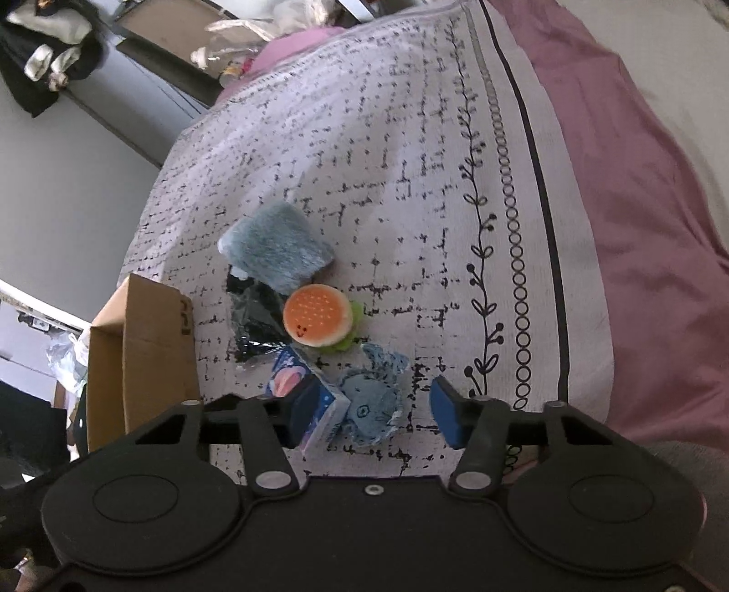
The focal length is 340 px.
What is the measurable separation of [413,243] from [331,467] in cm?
18.6

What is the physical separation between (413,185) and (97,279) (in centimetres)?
157.8

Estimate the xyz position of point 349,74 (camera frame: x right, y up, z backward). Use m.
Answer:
(-0.036, 0.337, -0.425)

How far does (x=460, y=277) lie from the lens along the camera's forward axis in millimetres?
243

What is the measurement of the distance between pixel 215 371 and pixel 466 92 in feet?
1.316

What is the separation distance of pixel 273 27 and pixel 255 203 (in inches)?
24.98

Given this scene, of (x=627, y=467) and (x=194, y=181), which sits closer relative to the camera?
(x=627, y=467)

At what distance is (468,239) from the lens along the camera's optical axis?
9.89 inches

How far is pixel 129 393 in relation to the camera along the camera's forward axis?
251 mm

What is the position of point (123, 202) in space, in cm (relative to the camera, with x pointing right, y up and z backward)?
(-125.4, 49.0, -131.4)

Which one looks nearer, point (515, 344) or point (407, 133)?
point (515, 344)

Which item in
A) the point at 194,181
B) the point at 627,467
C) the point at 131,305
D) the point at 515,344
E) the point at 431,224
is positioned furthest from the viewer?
the point at 194,181

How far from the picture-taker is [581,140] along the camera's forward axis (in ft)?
0.753

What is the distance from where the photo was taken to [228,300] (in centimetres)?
34.7

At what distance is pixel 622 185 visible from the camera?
0.193 metres

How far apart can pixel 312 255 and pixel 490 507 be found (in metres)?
0.228

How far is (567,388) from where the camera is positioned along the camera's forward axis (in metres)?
0.181

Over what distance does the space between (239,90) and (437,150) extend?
540 millimetres

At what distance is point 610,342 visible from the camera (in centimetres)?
17.6

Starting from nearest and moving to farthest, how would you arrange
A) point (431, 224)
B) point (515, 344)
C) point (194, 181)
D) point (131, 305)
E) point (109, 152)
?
1. point (515, 344)
2. point (431, 224)
3. point (131, 305)
4. point (194, 181)
5. point (109, 152)

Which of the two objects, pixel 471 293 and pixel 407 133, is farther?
pixel 407 133

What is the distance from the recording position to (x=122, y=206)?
1312mm

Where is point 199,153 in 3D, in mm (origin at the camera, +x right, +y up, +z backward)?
(-345, 289, -563)
